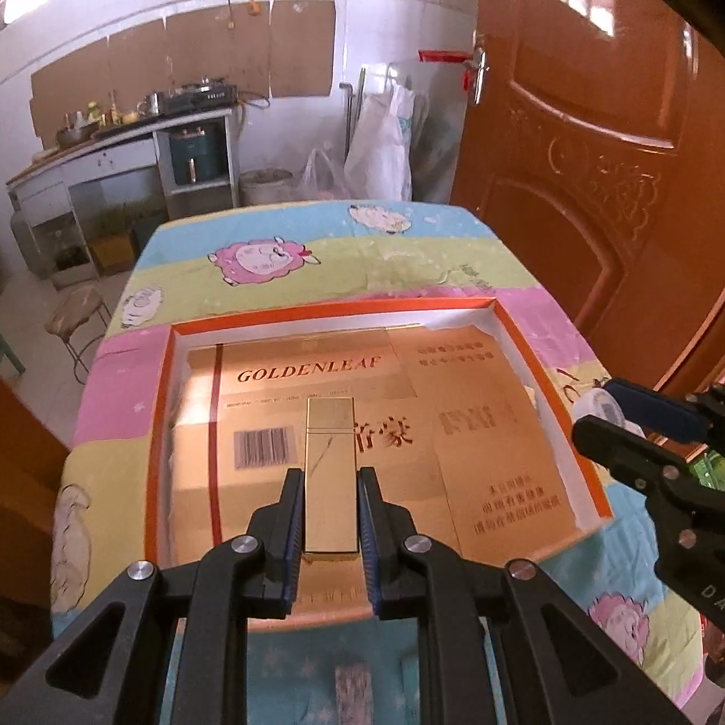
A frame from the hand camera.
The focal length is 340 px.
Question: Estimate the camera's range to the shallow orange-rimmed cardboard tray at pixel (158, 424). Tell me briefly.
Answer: Looks like 21.0cm.

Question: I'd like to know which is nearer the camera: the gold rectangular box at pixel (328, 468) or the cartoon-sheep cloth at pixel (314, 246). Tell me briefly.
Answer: It's the gold rectangular box.

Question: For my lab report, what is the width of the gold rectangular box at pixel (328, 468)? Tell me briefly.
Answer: That'd be about 1.7cm.

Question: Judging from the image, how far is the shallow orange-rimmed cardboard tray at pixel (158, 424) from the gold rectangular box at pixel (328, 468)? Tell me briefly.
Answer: Looks like 15.1cm.

